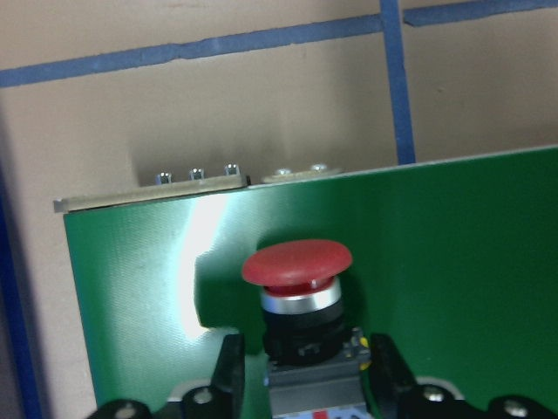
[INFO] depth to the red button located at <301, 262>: 6 inches.
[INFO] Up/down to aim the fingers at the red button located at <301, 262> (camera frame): Up.
